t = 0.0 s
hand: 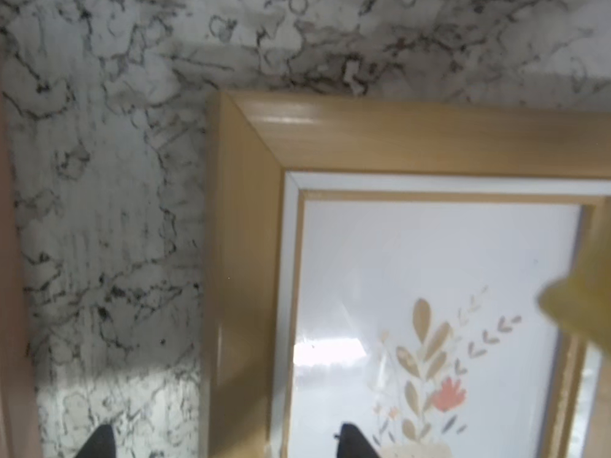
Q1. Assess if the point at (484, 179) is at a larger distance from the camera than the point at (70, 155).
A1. Yep.

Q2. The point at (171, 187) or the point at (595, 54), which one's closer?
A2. The point at (171, 187).

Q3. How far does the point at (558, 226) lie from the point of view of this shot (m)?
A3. 0.144 metres.

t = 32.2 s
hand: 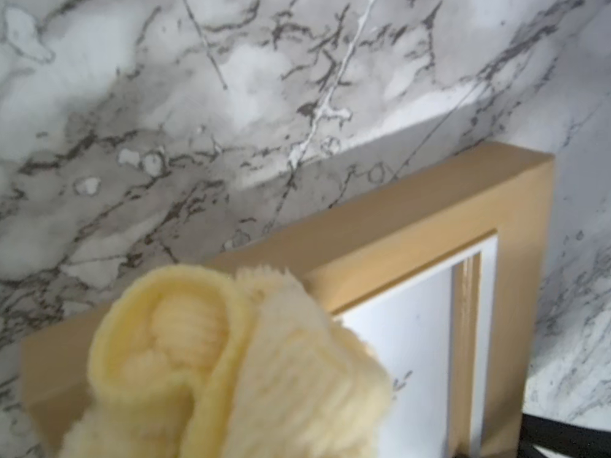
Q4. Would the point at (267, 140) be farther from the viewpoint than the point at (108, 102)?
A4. Yep.

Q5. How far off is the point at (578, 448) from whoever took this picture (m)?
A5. 0.176 metres.

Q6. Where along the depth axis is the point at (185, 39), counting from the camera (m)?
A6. 0.079 metres.

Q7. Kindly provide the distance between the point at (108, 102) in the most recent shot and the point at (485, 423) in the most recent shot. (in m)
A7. 0.159 metres.

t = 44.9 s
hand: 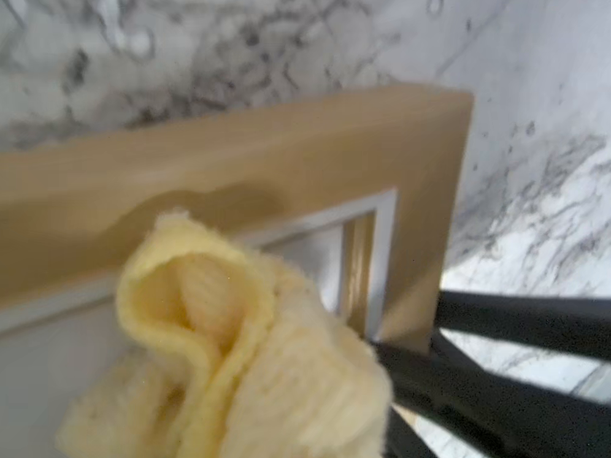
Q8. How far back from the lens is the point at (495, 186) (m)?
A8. 0.150 metres.

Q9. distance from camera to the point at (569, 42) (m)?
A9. 0.142 metres.

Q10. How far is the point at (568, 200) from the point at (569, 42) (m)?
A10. 0.064 metres.

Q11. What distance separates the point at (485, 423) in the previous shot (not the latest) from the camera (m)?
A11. 0.164 metres.

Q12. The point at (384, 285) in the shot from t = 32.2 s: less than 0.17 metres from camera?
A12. Yep.

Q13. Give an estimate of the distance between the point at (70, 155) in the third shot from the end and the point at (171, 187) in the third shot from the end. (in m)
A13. 0.027 metres.

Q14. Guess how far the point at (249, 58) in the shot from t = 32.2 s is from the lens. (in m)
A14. 0.089 metres.

